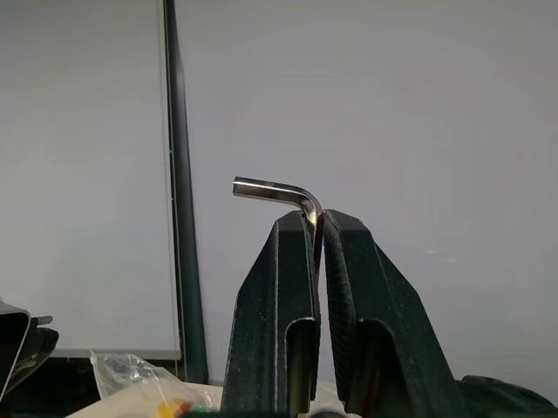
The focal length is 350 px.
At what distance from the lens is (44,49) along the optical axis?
0.849 metres

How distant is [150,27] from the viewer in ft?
2.672

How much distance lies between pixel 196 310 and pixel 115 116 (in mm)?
507

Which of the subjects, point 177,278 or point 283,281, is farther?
point 177,278

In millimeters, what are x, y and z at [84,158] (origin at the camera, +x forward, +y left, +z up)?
(838, 468, 125)

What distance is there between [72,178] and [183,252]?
0.336m

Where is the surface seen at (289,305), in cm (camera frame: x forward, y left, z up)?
(6.2, -0.3, -1.7)

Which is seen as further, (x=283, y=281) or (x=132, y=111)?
(x=132, y=111)

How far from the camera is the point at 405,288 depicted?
67mm

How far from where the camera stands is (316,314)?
6.2 cm

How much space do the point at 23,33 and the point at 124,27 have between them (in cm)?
27.3

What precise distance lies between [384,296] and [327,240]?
0.027m

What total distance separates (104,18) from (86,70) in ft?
0.429

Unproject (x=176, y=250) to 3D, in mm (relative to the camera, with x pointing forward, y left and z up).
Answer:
(803, 229, -97)

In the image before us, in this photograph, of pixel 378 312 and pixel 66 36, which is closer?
pixel 378 312

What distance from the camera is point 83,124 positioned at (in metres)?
0.839

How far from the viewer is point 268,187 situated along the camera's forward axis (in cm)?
10.4

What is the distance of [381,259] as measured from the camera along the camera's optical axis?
0.073 metres

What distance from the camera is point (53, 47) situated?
0.846 metres

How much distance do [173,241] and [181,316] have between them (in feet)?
0.578

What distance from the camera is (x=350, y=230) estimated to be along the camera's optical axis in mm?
80
